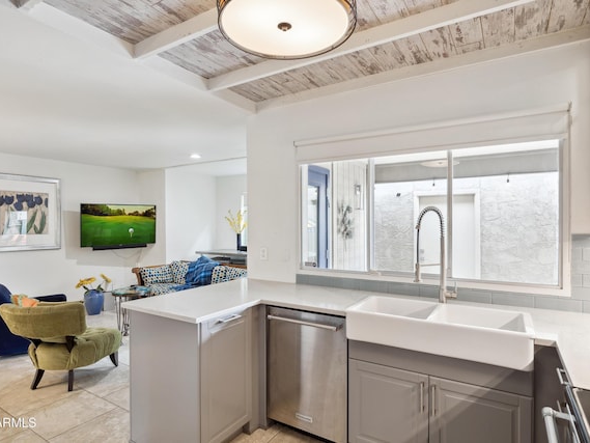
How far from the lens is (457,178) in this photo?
2.27 meters

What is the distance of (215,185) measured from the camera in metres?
7.11

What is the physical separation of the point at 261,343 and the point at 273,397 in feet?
1.15

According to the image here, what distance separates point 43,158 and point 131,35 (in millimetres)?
4113

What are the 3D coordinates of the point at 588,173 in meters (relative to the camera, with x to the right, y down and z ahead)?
(1.55, -0.25, 1.83)

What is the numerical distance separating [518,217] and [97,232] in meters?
5.68

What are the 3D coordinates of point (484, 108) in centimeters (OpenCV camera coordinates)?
(114, -68, 208)

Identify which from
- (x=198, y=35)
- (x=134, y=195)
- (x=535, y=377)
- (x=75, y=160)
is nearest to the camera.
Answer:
(x=535, y=377)

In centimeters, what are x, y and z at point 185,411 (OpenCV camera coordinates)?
(-58, 101, 183)

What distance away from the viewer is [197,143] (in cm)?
415

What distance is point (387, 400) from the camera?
1.78 m

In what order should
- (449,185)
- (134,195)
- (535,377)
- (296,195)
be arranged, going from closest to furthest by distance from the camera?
(535,377)
(449,185)
(296,195)
(134,195)

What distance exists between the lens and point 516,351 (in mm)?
1434

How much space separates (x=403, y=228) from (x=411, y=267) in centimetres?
29

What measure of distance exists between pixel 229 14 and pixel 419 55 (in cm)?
144

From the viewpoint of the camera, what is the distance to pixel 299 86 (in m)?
2.62

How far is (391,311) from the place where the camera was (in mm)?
2165

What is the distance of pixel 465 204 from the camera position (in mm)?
2265

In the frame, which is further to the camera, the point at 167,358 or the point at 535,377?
the point at 167,358

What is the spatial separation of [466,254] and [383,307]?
65 cm

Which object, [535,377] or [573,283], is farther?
[573,283]

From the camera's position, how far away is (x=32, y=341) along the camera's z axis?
112 inches

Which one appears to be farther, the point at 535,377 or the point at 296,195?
the point at 296,195
